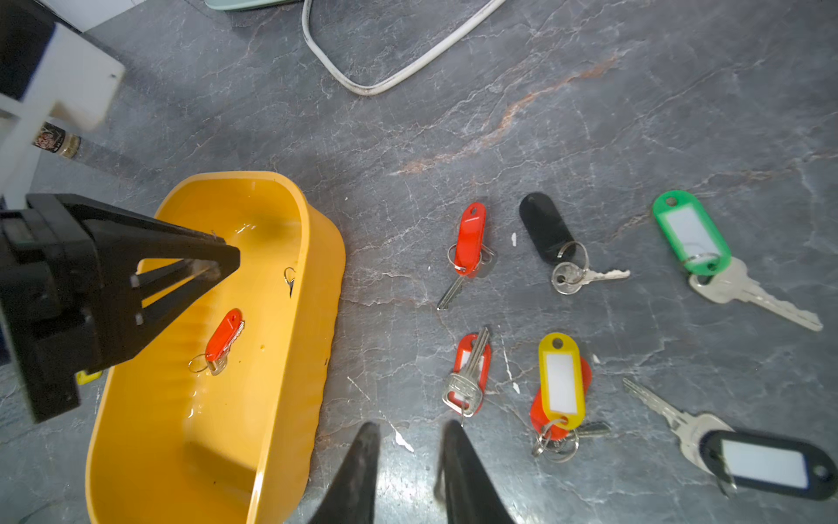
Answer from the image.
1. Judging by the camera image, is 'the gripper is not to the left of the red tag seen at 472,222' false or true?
false
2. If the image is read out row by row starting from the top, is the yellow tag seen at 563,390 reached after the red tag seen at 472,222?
yes
